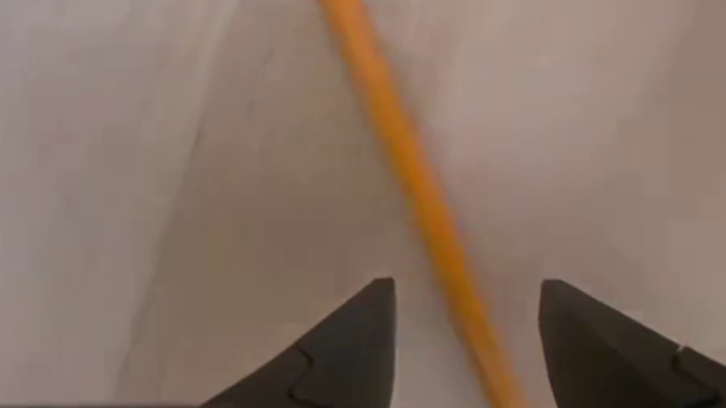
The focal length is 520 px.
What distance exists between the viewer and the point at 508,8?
0.120 meters

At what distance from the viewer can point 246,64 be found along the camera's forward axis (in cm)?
12.1

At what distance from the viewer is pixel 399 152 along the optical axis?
0.404ft

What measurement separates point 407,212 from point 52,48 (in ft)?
0.282

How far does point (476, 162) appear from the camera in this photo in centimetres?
12.4

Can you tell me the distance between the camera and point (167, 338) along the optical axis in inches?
5.02

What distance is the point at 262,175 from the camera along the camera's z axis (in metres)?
0.124

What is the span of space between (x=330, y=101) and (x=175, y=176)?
0.039 m

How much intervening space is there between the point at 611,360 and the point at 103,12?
122 millimetres

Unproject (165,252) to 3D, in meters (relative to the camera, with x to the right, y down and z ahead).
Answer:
(-0.046, 0.011, 0.125)

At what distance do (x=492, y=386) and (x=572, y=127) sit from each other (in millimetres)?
69

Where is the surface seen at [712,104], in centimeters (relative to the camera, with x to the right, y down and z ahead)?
(8.7, -2.5, 12.2)

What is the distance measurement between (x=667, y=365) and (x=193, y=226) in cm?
10.1

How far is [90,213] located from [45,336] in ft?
0.104

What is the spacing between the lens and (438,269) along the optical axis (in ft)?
0.415

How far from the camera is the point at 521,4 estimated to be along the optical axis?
0.392 feet

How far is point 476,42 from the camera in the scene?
0.121 meters

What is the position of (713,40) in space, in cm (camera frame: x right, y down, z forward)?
(8.5, -4.0, 12.0)
